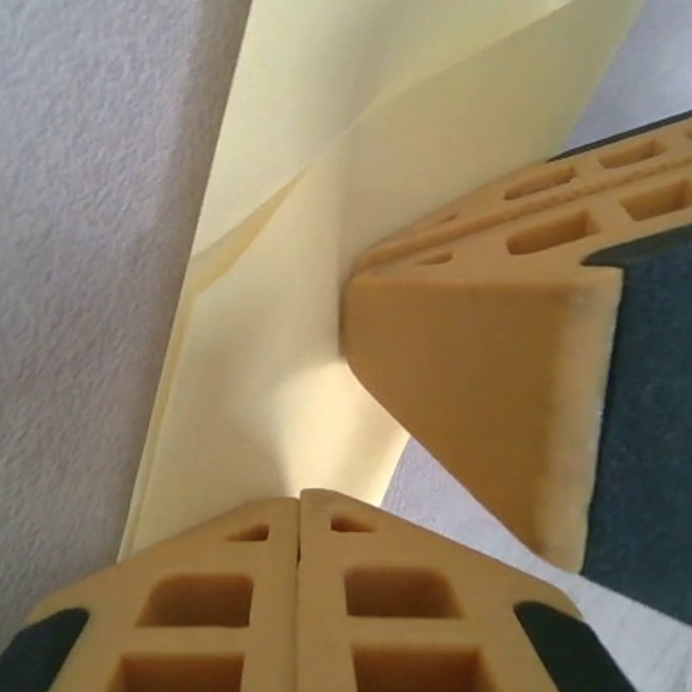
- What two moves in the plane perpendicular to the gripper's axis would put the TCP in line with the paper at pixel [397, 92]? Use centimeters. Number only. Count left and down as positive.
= -1.5, -5.2
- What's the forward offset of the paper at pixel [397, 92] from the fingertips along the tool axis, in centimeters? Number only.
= 3.0
